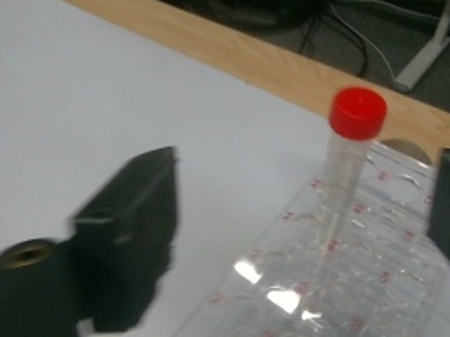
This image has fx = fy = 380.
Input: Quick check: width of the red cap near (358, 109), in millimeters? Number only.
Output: 20
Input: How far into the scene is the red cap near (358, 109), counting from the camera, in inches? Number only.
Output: 5.5
